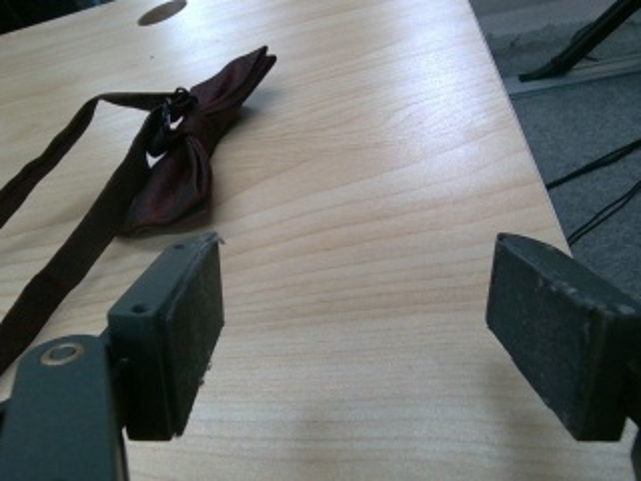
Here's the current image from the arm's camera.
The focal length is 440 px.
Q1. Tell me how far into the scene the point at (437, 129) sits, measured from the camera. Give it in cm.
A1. 18.5 centimetres.

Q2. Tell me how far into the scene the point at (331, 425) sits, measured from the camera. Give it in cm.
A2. 11.8 centimetres.

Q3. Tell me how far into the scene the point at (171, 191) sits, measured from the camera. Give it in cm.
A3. 18.6 centimetres.

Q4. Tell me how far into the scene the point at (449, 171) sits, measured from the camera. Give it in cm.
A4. 16.8 centimetres.

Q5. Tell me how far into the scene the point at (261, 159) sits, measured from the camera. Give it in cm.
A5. 20.6 centimetres.

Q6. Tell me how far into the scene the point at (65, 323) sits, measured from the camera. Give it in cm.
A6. 17.0 centimetres.

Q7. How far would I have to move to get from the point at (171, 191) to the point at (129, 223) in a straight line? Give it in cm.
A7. 2.2 centimetres.

